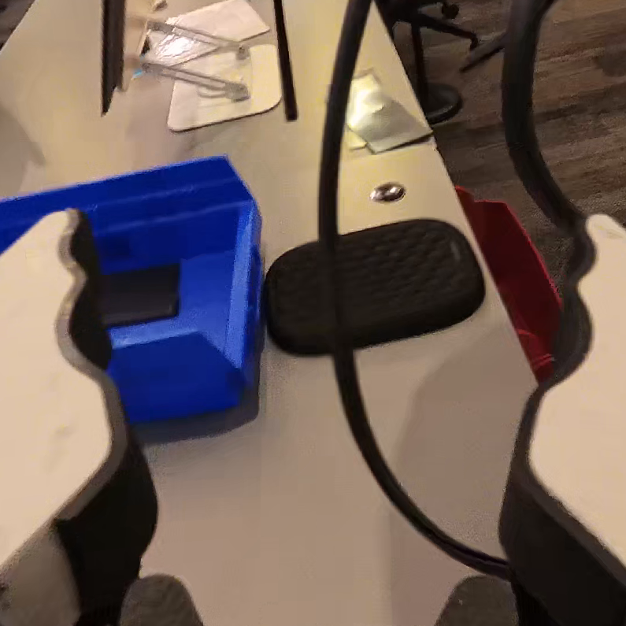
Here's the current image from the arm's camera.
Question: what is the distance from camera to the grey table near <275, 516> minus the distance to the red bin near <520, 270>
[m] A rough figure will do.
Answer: roughly -0.82m

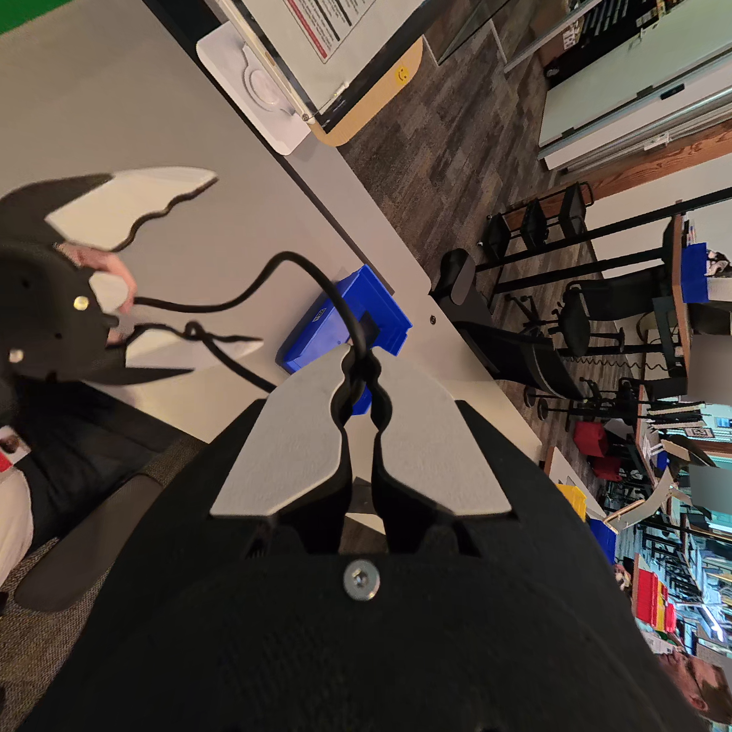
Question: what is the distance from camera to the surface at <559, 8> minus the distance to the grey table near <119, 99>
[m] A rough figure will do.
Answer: roughly 2.89m

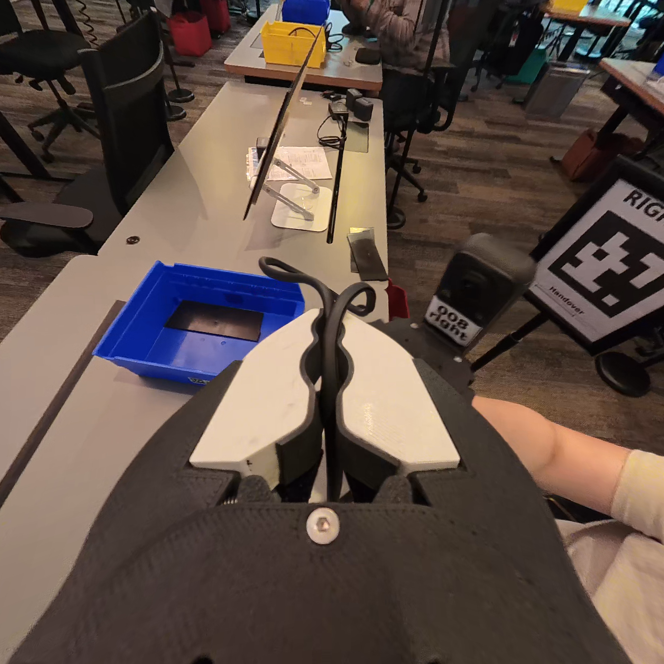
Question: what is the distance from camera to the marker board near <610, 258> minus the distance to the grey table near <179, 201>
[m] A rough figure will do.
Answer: roughly -0.34m

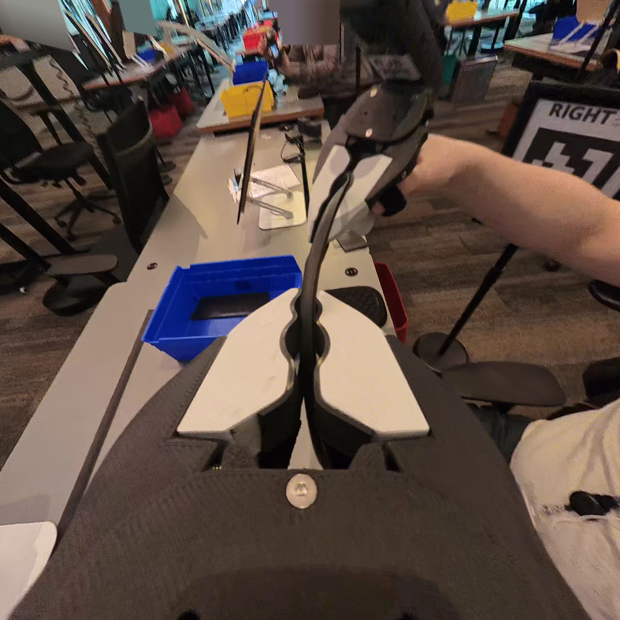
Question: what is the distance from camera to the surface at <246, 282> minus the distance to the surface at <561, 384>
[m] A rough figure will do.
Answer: roughly -0.49m

